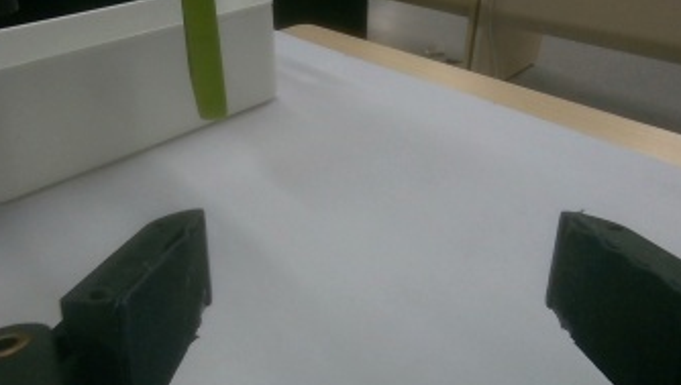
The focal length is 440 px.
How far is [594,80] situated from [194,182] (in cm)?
220.3

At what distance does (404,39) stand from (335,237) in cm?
247.6

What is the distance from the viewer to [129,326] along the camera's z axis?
0.064m

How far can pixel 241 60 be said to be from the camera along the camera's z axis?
39.3cm

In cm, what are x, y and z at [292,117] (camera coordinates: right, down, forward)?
(-4.5, -7.0, 41.6)

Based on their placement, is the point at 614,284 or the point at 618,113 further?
the point at 618,113

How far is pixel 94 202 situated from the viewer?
322 mm

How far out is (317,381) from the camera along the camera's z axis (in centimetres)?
20.7

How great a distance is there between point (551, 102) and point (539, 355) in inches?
12.93

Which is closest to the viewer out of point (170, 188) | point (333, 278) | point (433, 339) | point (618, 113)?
point (433, 339)

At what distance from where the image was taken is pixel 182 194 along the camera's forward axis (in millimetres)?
326

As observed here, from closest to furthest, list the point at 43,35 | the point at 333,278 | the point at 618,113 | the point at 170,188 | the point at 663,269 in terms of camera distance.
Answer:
the point at 663,269, the point at 333,278, the point at 170,188, the point at 43,35, the point at 618,113

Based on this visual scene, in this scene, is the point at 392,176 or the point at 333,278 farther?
the point at 392,176

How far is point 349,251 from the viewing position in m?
0.276

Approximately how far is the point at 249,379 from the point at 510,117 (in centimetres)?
31.9

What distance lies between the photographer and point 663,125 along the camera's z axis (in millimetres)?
1713

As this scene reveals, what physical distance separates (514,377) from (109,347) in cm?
19.4

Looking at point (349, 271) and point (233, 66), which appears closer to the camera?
point (349, 271)

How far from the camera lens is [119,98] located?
0.340 meters

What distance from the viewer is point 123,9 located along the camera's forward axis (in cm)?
40.8

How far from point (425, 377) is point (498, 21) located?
1730 millimetres

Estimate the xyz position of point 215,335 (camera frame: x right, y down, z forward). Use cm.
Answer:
(-6.6, 7.5, 22.9)

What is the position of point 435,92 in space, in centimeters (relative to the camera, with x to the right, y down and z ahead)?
(9.5, -10.0, 44.9)
